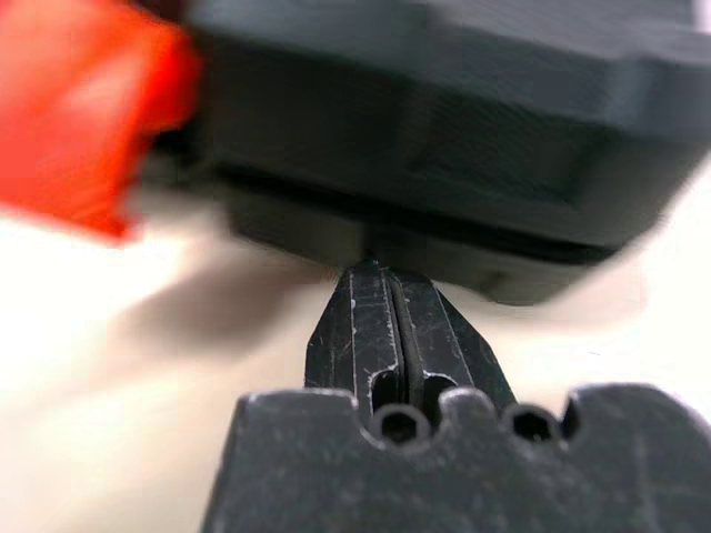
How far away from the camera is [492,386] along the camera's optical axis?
2.33 inches

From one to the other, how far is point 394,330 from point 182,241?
7.0cm

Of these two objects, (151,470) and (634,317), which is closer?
(151,470)

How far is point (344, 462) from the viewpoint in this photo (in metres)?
0.045

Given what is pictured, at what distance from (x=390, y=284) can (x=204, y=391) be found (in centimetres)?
5.0

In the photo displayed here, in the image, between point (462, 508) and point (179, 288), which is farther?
point (179, 288)

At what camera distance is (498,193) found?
7.0 cm

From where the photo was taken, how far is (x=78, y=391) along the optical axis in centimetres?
9.5

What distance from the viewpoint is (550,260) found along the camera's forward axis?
0.084m

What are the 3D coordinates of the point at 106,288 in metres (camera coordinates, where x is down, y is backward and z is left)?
(0.006, -0.107, 0.060)

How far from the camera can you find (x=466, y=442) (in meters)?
0.048

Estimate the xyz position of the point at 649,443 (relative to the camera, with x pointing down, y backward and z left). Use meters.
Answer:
(0.019, -0.046, -0.032)

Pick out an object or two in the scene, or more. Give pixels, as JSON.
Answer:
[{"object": "latch", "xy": [78, 123]}]

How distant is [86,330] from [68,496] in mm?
35

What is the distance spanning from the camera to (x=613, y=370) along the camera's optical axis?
0.106 meters

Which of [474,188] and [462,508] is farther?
[474,188]

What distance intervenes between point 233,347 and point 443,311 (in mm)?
54

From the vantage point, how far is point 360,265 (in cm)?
8.5
